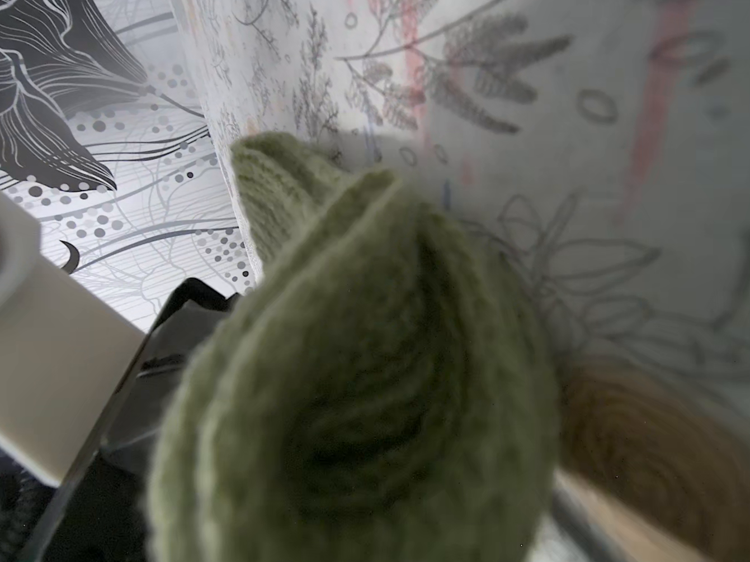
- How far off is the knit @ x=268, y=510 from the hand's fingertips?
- 4 centimetres
